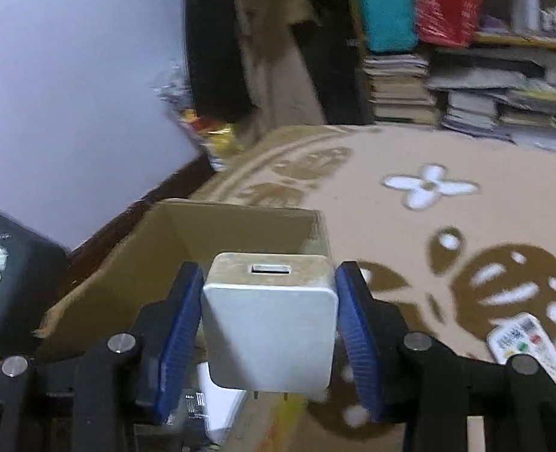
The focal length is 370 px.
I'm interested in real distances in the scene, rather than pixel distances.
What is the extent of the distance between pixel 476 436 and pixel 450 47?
0.94 m

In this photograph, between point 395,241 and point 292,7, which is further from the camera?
point 292,7

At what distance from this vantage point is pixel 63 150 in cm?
99.8

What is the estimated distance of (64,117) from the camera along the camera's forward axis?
3.181ft

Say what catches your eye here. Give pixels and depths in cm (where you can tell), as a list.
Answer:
- white remote control (540, 354)
- white charger cube (269, 327): 10.6 cm
- box (221, 239): 30.6 cm
- beige leaf-patterned blanket (540, 229): 31.0 cm

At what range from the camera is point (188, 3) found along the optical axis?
946 mm

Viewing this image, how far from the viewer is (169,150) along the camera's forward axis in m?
1.30

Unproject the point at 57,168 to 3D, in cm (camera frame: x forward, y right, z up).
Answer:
(100.2, -68.4, 15.9)

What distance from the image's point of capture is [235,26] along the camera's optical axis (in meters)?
0.96

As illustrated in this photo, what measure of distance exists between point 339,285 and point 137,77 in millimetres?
1215

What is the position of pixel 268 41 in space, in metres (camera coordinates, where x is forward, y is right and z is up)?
(1.028, -0.029, 0.555)

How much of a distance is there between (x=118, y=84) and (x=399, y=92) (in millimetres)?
896

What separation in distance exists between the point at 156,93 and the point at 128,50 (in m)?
0.18

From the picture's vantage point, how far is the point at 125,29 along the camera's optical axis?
101.0 cm

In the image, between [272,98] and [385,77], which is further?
[272,98]

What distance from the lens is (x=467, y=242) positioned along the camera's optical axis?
0.33 metres

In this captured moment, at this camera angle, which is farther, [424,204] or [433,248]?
[424,204]

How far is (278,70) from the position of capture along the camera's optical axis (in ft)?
3.57
